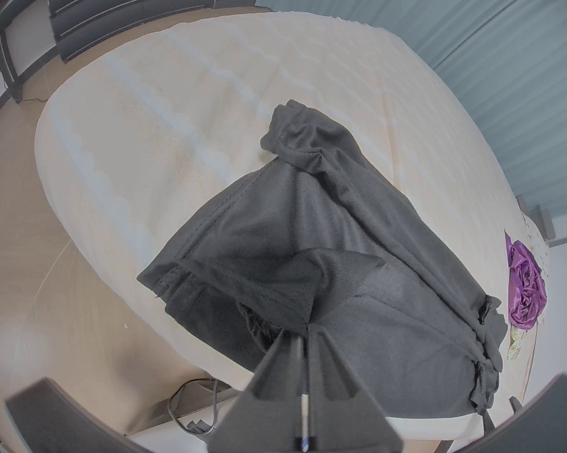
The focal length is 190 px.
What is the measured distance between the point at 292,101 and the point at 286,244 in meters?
0.133

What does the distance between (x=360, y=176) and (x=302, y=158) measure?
53mm

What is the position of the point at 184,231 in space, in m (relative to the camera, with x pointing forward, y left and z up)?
(0.108, 0.061, -0.003)

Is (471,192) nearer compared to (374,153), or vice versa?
(374,153)

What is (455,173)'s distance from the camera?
0.894 ft

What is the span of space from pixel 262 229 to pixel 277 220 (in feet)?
0.039

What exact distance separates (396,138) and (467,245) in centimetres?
21.5

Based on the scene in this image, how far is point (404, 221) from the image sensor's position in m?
0.158

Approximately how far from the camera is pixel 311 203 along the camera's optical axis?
0.446 feet

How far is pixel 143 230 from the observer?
10.2 centimetres

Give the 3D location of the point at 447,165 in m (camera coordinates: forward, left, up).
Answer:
(0.264, -0.307, 0.120)

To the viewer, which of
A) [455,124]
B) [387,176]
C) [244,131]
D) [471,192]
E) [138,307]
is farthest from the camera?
[455,124]

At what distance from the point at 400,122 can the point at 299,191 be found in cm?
24.7

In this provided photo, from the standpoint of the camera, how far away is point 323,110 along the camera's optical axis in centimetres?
18.3

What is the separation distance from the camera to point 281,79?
0.179m

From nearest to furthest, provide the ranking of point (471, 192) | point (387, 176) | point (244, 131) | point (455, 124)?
point (244, 131), point (387, 176), point (471, 192), point (455, 124)

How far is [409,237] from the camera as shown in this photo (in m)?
0.154

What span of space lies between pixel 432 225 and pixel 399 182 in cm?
7.7

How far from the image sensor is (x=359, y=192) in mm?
148

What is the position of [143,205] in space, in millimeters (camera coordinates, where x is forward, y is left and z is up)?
(105, 90, 14)

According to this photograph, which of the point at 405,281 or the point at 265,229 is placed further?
the point at 405,281

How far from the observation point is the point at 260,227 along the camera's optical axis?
0.388 feet
